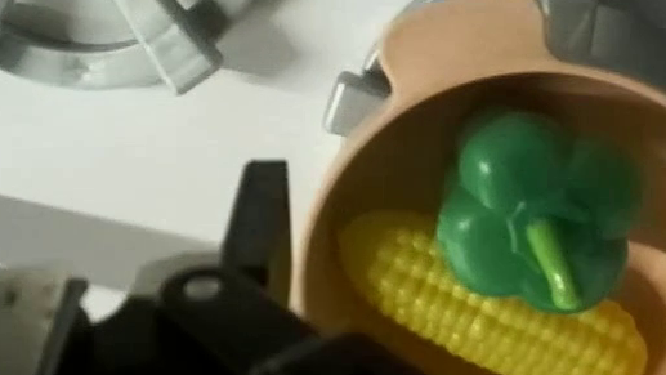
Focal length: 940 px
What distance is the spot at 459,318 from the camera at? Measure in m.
0.253
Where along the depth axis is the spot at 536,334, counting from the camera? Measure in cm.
25.2
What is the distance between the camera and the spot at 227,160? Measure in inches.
12.4
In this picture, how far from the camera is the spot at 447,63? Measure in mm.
214
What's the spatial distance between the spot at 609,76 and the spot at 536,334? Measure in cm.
7.7
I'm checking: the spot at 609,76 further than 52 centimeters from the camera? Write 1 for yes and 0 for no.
0
